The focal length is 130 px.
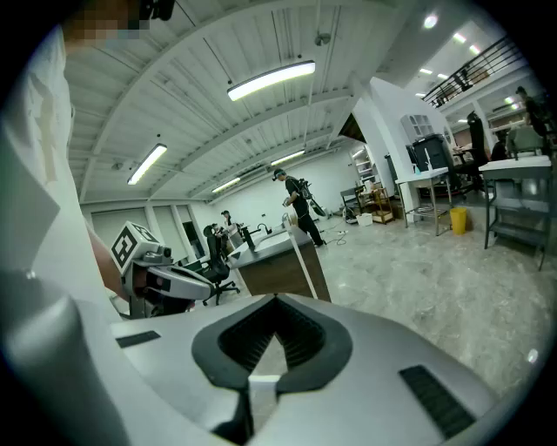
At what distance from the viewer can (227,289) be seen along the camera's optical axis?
189.0 centimetres

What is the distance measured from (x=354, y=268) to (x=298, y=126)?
3526 mm

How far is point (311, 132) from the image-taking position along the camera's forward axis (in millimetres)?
3458

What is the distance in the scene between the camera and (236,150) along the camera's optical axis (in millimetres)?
3026

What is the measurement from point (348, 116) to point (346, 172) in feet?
6.56

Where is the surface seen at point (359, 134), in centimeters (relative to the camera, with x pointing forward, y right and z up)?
(336.1, 259.2, 304.3)

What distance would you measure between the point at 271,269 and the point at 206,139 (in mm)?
2848

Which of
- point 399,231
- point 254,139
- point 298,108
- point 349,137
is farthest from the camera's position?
point 349,137

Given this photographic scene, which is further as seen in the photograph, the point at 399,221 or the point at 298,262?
the point at 399,221

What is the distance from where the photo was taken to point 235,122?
2052 mm

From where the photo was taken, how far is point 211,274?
66.63 inches

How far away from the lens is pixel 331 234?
296.6cm

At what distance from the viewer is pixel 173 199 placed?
3544 mm

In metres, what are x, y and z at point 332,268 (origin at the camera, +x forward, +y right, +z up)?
(1.634, 0.699, -0.530)

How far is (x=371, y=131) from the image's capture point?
7.375 feet

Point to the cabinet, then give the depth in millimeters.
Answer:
[278, 266], 733 millimeters

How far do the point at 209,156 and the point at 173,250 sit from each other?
9.283ft

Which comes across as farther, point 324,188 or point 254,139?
point 324,188
